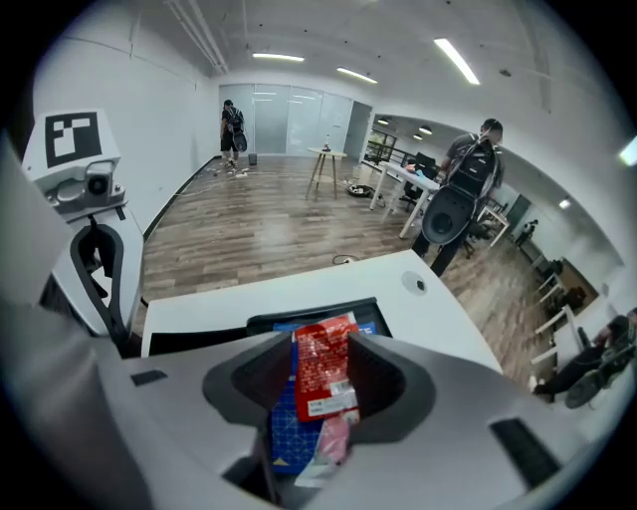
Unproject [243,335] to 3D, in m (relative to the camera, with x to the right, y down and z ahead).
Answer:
(-0.077, 0.076, 0.129)

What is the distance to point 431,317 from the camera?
0.239 m

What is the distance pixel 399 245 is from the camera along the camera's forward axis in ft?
5.704

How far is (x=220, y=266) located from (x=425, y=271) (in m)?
1.370

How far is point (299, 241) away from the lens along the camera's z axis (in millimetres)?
1493

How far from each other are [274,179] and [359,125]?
3.909 m

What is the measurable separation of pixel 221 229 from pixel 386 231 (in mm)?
2015

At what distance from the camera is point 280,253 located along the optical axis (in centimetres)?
134.3

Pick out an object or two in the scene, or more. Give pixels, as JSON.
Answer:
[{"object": "blue drip coffee packet", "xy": [288, 423]}, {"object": "red packet", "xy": [322, 379]}]

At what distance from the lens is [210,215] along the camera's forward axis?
157.9 centimetres

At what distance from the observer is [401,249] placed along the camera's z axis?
169.3 cm

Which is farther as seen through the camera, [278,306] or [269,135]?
[269,135]

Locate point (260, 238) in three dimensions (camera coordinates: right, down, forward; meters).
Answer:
(-0.608, -0.193, 1.436)

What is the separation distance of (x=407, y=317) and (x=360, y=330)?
0.159 metres

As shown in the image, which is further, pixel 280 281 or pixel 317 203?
pixel 317 203

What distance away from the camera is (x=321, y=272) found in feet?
0.925

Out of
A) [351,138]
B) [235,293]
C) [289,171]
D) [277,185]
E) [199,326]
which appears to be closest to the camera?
[199,326]

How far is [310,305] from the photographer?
0.763 ft
